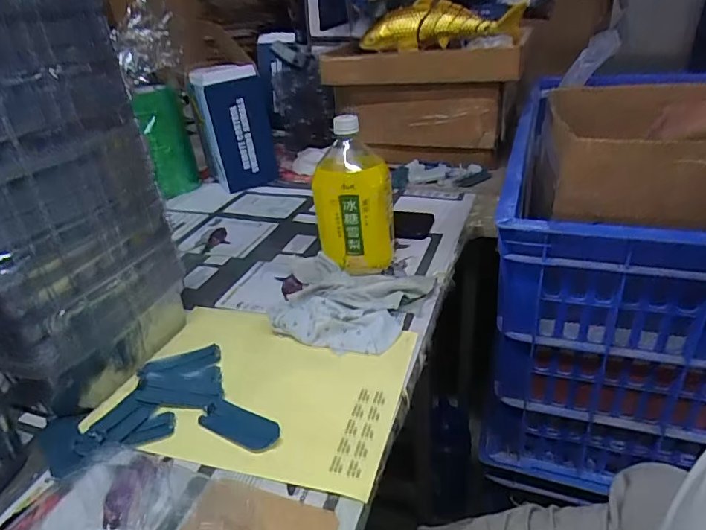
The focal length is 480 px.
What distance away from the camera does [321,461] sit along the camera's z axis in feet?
1.30

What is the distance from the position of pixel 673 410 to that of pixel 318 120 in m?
0.87

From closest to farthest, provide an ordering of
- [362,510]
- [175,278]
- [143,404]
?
[362,510] < [143,404] < [175,278]

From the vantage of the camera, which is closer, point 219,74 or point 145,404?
point 145,404

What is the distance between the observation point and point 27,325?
1.348 ft

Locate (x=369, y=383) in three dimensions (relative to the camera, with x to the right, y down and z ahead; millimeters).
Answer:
(16, 116, 470)

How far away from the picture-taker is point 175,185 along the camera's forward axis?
97.1cm

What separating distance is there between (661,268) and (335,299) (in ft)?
1.18

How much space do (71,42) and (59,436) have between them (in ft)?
1.12

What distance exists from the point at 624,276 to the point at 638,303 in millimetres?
52

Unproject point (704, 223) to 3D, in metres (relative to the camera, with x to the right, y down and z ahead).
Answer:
(0.391, -0.046, 0.537)

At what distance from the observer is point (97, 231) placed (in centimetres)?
44.4

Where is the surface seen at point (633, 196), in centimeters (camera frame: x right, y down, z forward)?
(31.0, -7.6, 53.5)

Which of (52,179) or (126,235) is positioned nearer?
(52,179)

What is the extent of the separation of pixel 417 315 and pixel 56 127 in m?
0.40

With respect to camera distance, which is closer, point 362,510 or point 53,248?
point 362,510

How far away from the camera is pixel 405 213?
0.80 metres

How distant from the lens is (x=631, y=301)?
0.56 m

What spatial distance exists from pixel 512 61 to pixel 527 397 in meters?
0.58

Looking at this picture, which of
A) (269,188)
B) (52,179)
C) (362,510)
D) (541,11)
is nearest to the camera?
(362,510)

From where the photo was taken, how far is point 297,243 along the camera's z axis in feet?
2.44

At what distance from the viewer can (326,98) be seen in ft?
3.45

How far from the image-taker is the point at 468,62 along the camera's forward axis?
0.84 metres
